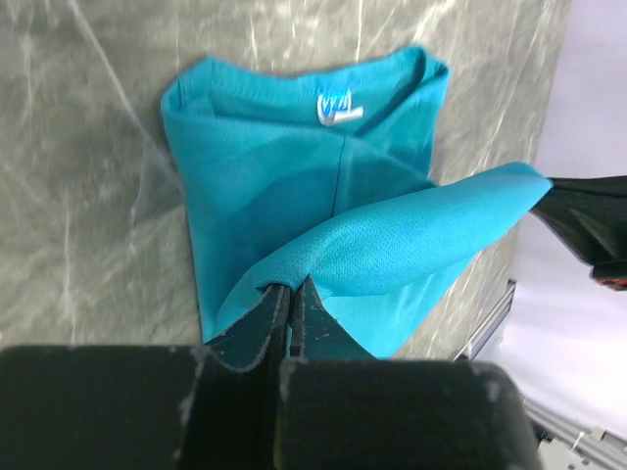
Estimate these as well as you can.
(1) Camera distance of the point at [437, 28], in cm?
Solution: Somewhere near 26.9 centimeters.
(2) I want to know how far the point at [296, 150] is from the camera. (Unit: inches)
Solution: Maybe 7.9 inches.
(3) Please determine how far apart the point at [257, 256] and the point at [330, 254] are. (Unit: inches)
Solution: It comes to 2.4 inches.
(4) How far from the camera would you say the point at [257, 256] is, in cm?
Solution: Roughly 20.3 centimeters from the viewpoint.
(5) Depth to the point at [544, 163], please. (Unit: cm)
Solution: Around 56.3 centimeters.
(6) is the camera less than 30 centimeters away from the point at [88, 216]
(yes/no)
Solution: Yes
